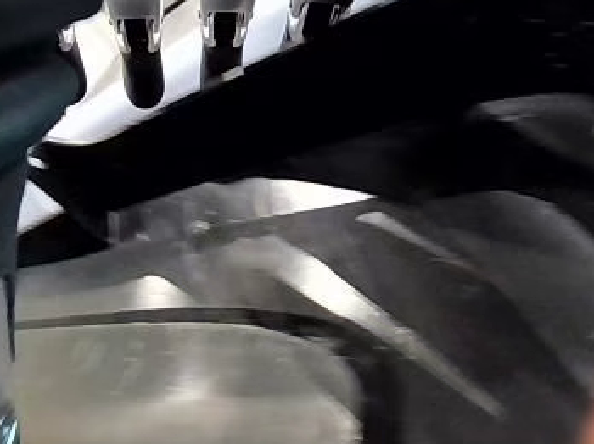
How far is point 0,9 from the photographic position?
48 millimetres

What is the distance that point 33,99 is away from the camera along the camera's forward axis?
5.6 centimetres

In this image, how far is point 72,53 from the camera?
68 millimetres

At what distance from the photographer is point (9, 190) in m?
0.061

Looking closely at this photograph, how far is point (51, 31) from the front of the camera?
0.184 feet

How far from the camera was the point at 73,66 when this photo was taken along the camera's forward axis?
64 mm

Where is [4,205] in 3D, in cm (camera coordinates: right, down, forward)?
(-3.6, -0.2, 6.1)

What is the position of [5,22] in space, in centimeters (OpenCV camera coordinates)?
(-2.9, -2.0, 4.9)

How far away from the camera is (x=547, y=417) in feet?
0.421

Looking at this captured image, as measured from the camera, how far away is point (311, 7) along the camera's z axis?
13.3 cm

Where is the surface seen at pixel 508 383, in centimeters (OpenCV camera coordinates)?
(4.6, 3.6, 13.4)

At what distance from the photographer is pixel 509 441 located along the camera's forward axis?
128mm
